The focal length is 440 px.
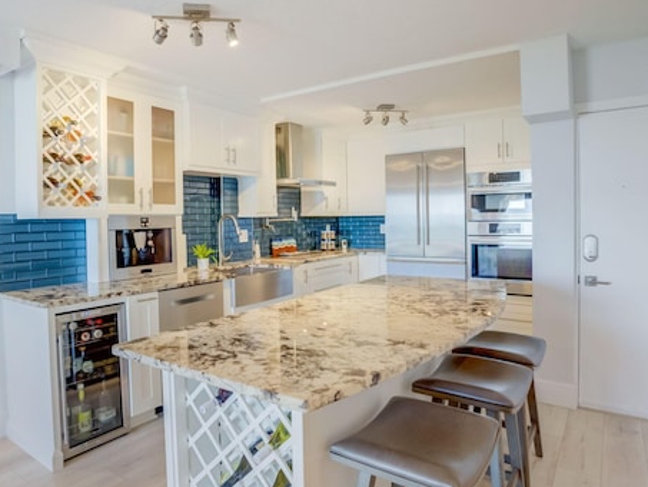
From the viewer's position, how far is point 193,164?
3.44 meters

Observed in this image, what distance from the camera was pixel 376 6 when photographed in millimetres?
2185

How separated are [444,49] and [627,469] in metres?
2.49

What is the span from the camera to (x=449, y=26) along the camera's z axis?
8.05ft

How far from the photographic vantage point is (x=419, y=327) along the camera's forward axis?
5.58 ft

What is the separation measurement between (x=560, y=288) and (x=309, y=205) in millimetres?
2742

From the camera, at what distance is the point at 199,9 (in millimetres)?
2084

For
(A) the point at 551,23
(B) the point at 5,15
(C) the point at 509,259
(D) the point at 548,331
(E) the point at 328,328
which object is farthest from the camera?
(C) the point at 509,259

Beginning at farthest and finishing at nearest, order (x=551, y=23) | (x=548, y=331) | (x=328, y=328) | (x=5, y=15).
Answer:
(x=548, y=331)
(x=551, y=23)
(x=5, y=15)
(x=328, y=328)

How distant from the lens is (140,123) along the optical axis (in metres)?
3.06

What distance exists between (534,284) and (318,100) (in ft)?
7.26

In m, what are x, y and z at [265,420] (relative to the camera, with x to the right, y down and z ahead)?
(-0.18, 0.54, 1.38)

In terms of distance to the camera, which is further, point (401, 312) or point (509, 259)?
point (509, 259)

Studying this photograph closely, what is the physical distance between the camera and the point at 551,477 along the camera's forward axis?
89.9 inches

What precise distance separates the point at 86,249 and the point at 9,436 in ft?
3.93

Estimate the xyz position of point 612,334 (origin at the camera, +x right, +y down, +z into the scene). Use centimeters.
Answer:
(182, 57, 297)

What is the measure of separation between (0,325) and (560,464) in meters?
3.23

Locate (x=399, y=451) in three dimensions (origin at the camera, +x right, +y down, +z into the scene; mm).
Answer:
(202, 565, 1244)

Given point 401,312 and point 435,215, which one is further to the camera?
point 435,215

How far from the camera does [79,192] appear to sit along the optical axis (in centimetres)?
265

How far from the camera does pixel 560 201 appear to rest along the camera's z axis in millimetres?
3006

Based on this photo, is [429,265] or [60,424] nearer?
[60,424]

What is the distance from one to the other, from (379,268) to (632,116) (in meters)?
2.73
